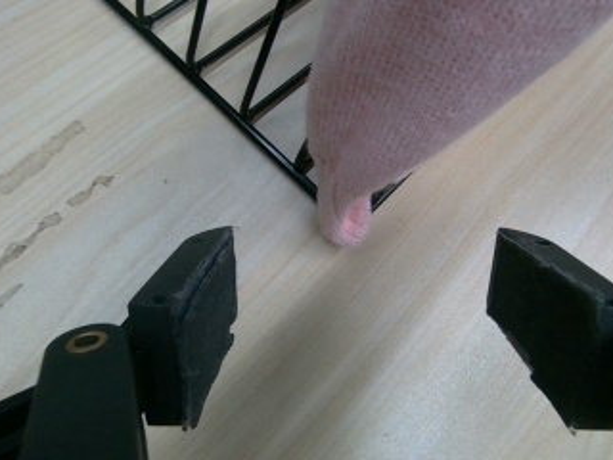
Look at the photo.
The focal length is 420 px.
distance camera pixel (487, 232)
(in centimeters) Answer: 17.1
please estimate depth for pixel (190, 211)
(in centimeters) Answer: 16.5
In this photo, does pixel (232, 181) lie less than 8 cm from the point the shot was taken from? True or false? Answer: False.
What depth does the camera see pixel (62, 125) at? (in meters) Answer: 0.173
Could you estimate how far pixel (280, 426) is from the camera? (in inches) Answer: 5.7
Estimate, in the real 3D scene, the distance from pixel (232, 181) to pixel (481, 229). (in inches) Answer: 4.1
